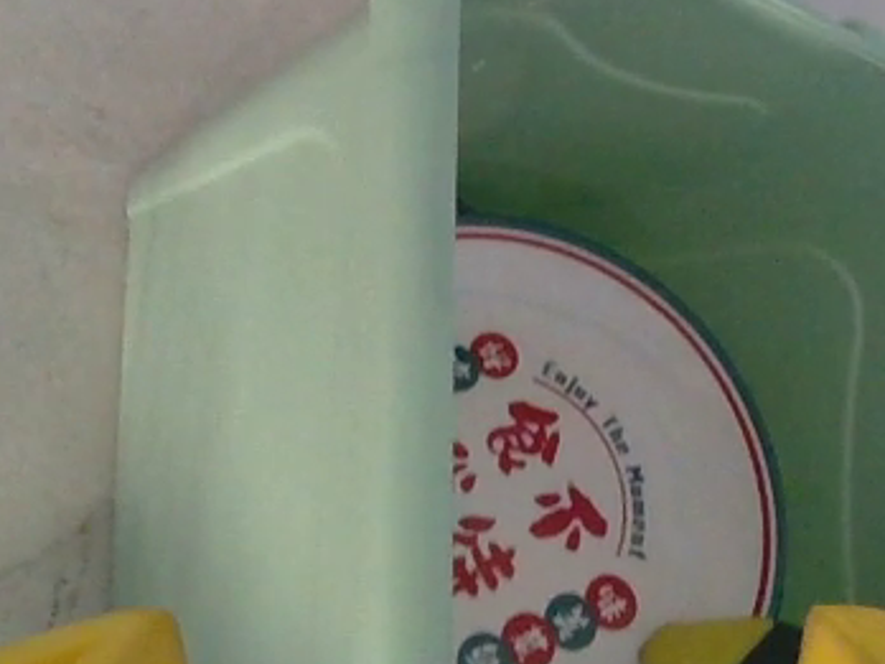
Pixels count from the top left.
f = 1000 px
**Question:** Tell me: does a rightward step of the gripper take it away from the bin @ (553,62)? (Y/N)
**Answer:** N.

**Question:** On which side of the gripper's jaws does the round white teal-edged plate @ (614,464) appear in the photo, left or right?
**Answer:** Right.

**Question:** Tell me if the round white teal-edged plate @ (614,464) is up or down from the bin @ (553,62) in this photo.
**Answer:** Down.

